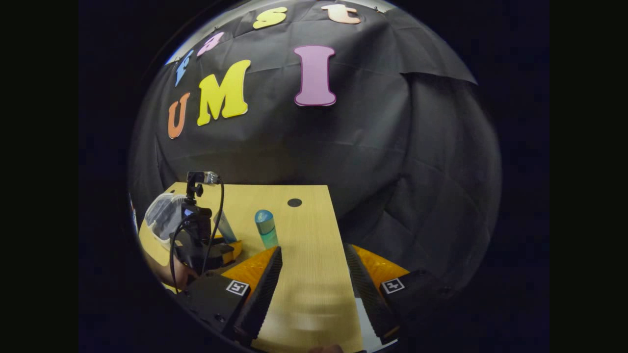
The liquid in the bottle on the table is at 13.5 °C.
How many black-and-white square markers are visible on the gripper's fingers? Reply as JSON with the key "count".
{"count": 2}
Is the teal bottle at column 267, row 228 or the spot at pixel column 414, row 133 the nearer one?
teal bottle at column 267, row 228
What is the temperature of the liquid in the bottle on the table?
The liquid in the bottle is at 13.5 °C.
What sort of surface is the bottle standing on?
A light wooden table
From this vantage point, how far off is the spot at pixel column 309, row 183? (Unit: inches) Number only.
28.4
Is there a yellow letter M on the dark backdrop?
Yes, a yellow letter M is on the dark backdrop.
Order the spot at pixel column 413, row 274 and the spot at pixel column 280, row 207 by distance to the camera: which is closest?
spot at pixel column 413, row 274
